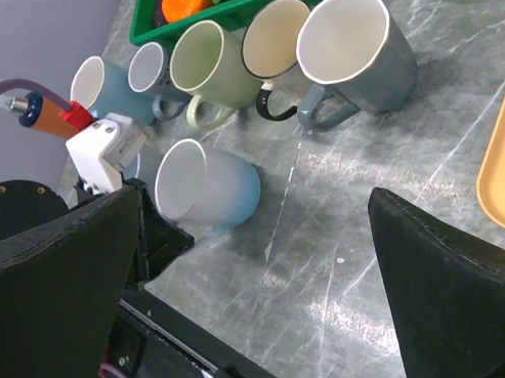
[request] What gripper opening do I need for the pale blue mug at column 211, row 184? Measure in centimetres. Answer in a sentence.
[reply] The span of the pale blue mug at column 211, row 184 from edge to edge is 11.9 centimetres.
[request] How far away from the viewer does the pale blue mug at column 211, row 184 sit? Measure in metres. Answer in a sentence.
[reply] From the viewpoint of this photo, the pale blue mug at column 211, row 184 is 0.414 metres away.
